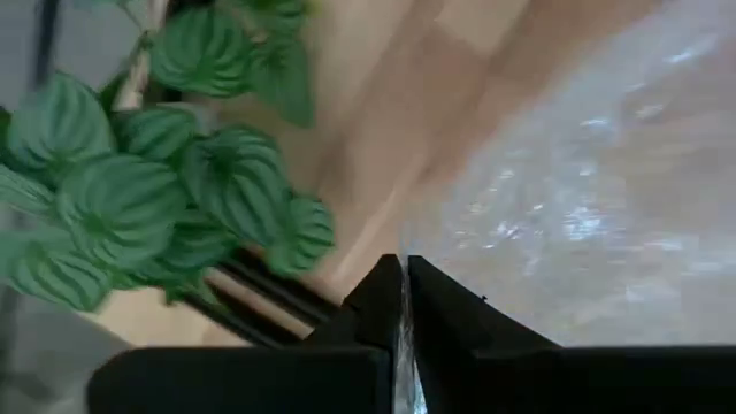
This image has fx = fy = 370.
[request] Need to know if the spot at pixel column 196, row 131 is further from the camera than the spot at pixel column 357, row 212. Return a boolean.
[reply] False
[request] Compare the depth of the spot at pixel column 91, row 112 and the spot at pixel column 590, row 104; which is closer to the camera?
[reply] The spot at pixel column 91, row 112
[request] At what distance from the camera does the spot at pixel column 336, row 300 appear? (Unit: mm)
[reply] 331 millimetres
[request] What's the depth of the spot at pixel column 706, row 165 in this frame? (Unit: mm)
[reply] 237 millimetres
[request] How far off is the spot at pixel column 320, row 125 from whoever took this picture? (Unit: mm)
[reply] 279 millimetres
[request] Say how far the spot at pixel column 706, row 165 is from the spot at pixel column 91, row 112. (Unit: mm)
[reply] 356 millimetres
